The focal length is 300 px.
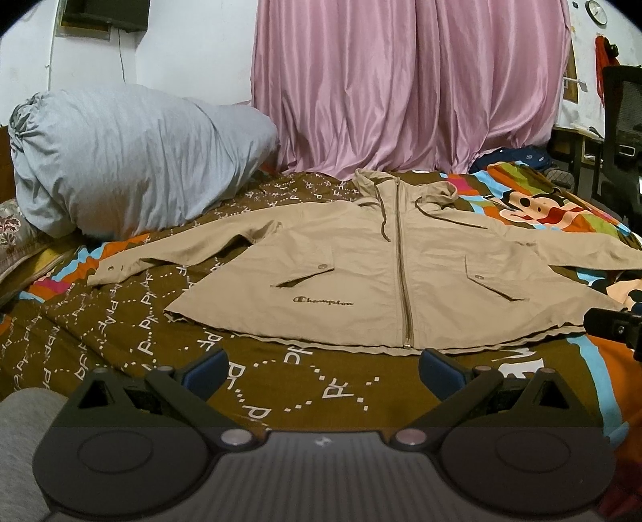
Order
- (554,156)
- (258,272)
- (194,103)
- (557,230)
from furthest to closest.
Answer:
1. (554,156)
2. (194,103)
3. (557,230)
4. (258,272)

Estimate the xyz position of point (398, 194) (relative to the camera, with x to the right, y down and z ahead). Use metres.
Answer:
(0.184, -0.215, 0.716)

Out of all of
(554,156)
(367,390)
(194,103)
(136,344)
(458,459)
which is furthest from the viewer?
(554,156)

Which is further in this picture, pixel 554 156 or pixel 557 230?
pixel 554 156

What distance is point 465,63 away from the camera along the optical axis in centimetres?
109.1

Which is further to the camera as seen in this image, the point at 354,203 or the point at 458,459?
the point at 354,203

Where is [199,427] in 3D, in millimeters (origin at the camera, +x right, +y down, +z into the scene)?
(-31, 36, 62)

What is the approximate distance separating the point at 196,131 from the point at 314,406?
905 millimetres

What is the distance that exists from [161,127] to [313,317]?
2.401 ft

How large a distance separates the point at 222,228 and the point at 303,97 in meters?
0.946

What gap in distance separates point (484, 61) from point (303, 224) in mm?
1343

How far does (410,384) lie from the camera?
0.787 ft

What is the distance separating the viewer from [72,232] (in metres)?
0.603

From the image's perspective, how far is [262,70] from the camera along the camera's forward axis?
121.1cm

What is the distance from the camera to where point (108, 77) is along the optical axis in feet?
3.416

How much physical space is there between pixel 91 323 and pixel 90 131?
1.715ft

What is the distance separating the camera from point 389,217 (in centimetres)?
67.7

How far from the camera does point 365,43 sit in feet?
3.270

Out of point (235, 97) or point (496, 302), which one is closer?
point (496, 302)

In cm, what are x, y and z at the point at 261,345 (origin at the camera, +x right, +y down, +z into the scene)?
(-6.8, 7.1, 31.0)

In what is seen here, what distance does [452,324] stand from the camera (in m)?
0.317

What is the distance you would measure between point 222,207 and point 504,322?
808 mm

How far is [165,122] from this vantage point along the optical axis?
0.688 meters
